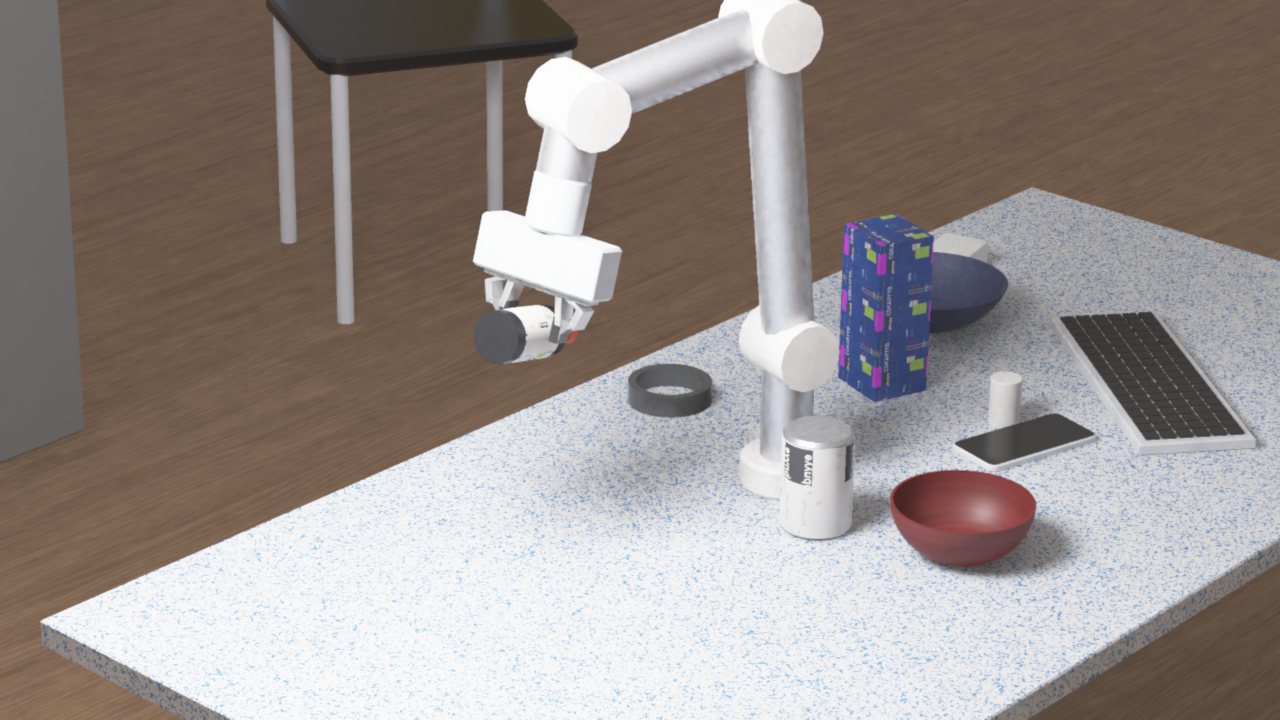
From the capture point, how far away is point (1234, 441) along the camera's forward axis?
3559 millimetres

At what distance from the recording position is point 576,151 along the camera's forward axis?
3171 mm

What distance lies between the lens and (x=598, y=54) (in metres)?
6.741

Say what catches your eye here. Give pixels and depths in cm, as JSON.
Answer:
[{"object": "cylinder", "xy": [1004, 399], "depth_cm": 359.2}, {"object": "phone", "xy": [1024, 442], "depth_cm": 355.7}]

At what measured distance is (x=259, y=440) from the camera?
5.024 metres

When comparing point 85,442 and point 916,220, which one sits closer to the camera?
point 85,442

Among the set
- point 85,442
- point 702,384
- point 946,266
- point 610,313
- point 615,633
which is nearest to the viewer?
point 615,633

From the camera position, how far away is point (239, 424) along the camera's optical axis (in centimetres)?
507.6

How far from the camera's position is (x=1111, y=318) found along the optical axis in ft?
12.640

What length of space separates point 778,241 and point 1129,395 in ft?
1.766

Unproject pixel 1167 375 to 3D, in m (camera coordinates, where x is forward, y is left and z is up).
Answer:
(3.711, -0.595, -0.017)

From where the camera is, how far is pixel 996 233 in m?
4.144

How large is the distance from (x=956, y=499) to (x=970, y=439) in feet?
0.635

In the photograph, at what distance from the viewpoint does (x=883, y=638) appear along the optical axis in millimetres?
3166

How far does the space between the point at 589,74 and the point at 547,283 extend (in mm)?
207

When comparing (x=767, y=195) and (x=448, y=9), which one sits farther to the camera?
(x=448, y=9)

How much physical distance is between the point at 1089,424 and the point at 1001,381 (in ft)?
0.378

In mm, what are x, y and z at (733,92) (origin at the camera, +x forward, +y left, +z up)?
(6533, -186, 531)
